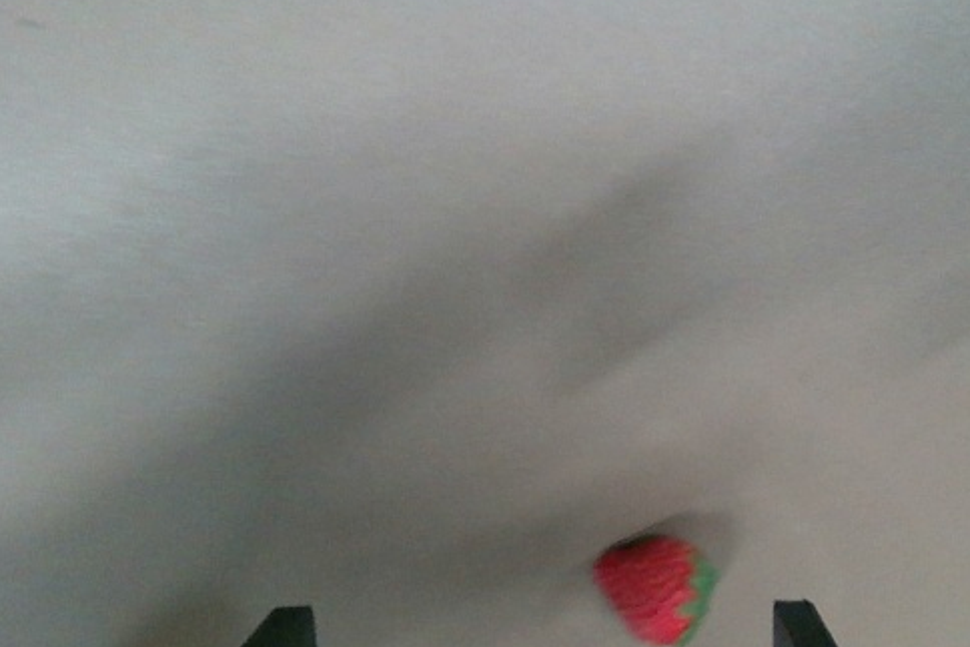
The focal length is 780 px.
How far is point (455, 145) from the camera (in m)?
0.202
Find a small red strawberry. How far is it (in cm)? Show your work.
Pixel: (658, 581)
Opposite edges: (618, 545), (697, 624)
Size in the image = √((697 − 618)² + (624 − 545)²) = 112 px
True size ≈ 3.4 cm
Distance from the camera = focal length × true size ÷ size in the image = 780 × 3.4 ÷ 112 = 23.7 cm
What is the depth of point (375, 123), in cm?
19.8
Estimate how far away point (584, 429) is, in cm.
23.4
